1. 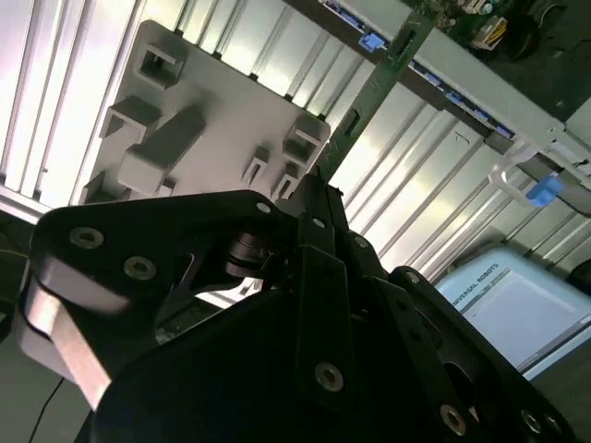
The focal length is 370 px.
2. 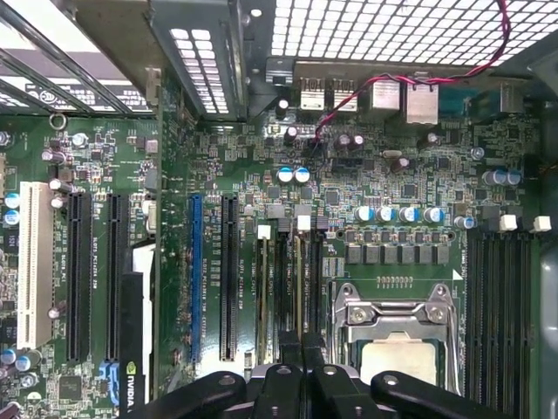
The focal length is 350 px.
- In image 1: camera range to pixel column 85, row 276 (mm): 67
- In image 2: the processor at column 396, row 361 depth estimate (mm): 193
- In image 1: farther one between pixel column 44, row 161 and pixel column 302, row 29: pixel column 44, row 161
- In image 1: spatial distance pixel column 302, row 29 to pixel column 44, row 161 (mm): 320
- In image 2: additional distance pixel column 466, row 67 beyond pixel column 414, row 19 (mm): 41
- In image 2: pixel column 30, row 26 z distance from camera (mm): 104
